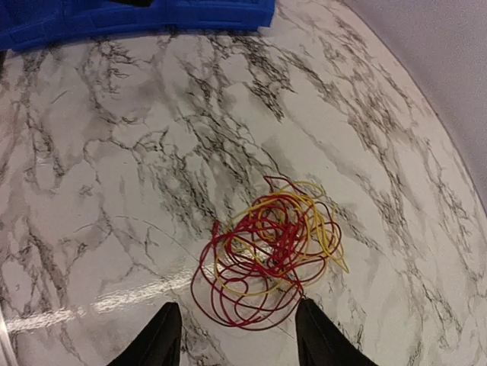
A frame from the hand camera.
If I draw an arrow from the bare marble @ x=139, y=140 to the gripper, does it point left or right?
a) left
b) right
b
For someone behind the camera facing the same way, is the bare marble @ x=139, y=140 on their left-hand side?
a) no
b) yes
b
